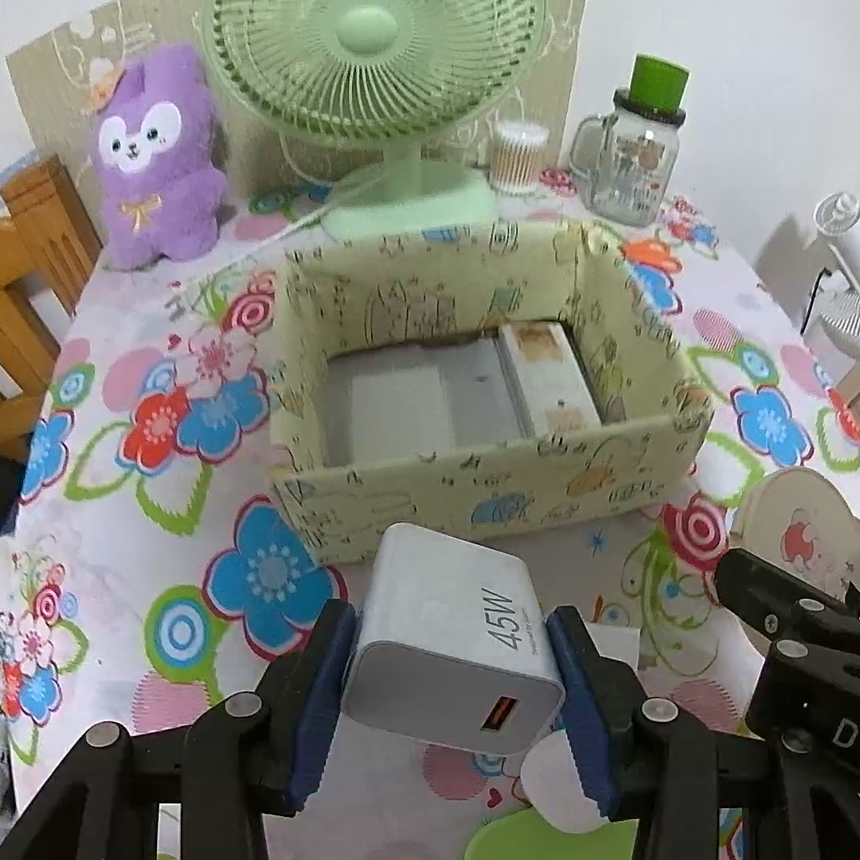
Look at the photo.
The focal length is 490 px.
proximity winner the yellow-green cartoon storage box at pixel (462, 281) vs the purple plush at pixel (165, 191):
the yellow-green cartoon storage box
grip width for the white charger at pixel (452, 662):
4.2 cm
